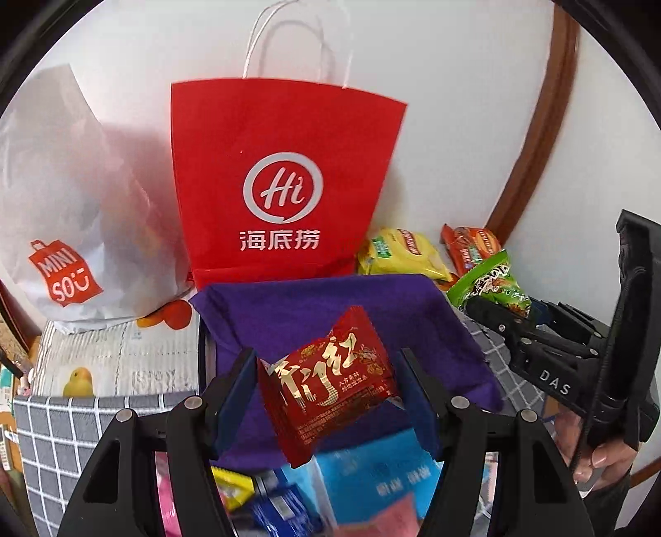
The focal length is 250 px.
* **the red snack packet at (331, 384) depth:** 3.8 inches
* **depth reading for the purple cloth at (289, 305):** 12.8 inches
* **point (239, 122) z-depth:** 7.2 inches
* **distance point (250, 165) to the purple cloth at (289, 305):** 7.1 inches
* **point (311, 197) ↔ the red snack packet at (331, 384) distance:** 8.5 inches
